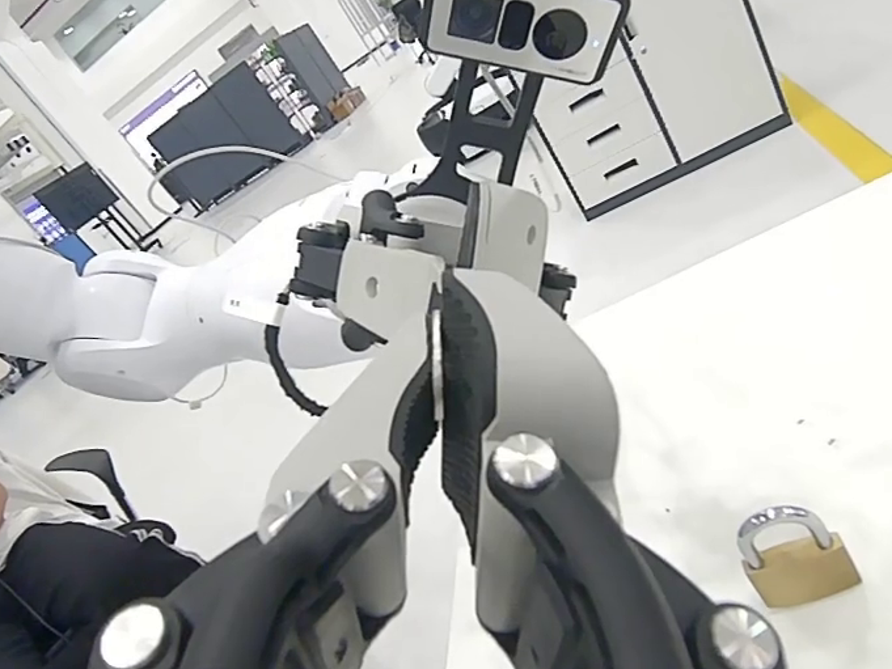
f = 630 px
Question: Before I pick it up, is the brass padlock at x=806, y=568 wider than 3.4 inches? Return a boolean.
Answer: false

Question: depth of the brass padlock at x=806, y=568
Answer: ~11.0 inches

